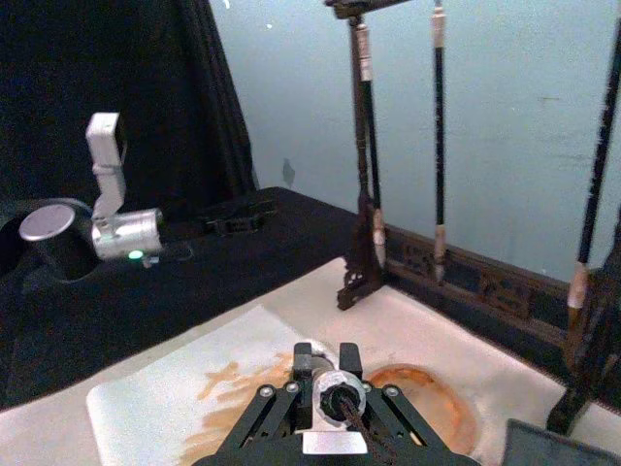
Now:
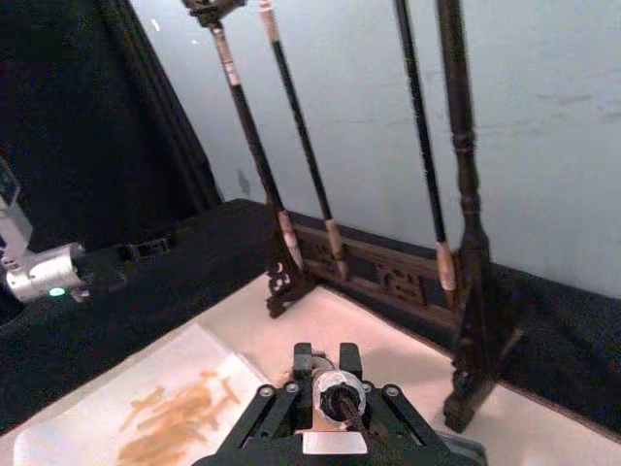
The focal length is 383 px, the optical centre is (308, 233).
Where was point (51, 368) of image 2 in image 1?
[107, 329]
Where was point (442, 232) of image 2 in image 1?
[587, 253]
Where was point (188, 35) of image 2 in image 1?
[267, 18]
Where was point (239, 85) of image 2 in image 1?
[369, 82]
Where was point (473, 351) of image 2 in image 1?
[586, 368]
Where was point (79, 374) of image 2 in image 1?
[139, 338]
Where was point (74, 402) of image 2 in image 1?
[140, 365]
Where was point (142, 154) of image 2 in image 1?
[188, 129]
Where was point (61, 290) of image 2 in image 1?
[140, 253]
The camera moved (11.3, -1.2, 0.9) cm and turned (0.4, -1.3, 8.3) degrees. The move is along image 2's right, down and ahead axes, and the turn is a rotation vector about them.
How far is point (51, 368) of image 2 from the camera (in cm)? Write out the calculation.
Match in image 1: (107, 329)
Lens distortion: small
With the camera's turn undone = (107, 329) rotated by (-0.4, 1.3, -8.3) degrees = (133, 358)
Disparity in x = 133 - 51 = 82 px
Pixels from centre = 133 - 308 = -175 px
Depth = (focal length * move right - pixels from centre * move ahead) / disparity = (383 * 11.3 - (-175) * 0.9) / 82 = (4327.9 - (-157.5)) / 82 = 4485.4 / 82 = 54.7 cm
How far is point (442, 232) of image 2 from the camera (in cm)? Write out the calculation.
Match in image 1: (587, 253)
Lens distortion: small
With the camera's turn undone = (587, 253) rotated by (-0.4, 1.3, -8.3) degrees = (601, 214)
Disparity in x = 601 - 442 = 159 px
Pixels from centre = 601 - 308 = 293 px
Depth = (focal length * move right - pixels from centre * move ahead) / disparity = (383 * 11.3 - 293 * 0.9) / 159 = (4327.9 - 263.7) / 159 = 4064.2 / 159 = 25.6 cm
